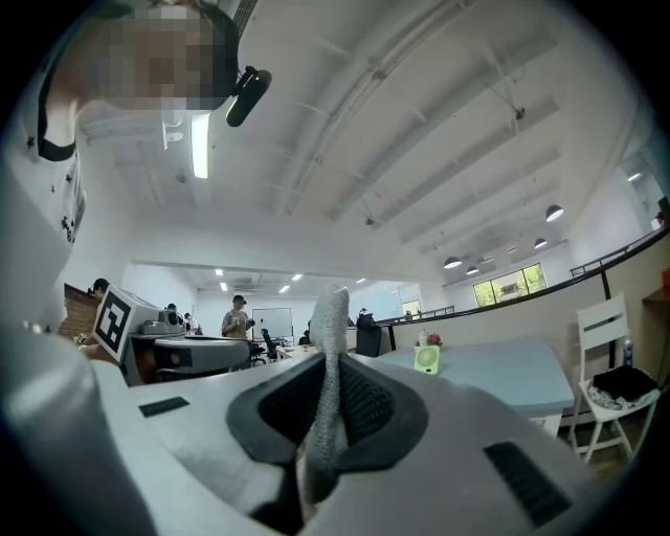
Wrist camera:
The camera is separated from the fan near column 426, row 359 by 71 centimeters.
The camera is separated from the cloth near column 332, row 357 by 10 centimeters.
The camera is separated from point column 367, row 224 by 291 centimeters.
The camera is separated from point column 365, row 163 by 248 centimeters.
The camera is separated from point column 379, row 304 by 561 centimeters.
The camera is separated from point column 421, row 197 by 322 centimeters.
